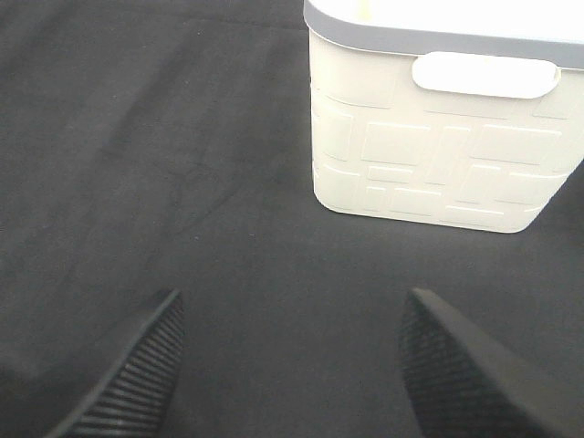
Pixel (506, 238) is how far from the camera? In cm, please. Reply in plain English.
The camera is separated from pixel (506, 238) by 44.2cm.
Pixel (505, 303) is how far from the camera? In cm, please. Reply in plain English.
The camera is separated from pixel (505, 303) by 40.0cm.
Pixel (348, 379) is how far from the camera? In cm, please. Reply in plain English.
The camera is separated from pixel (348, 379) by 35.8cm.
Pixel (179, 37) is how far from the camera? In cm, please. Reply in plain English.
The camera is separated from pixel (179, 37) by 65.8cm.
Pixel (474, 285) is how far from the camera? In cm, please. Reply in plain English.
The camera is separated from pixel (474, 285) by 41.1cm.
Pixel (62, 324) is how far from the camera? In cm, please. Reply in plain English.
The camera is separated from pixel (62, 324) by 38.5cm.
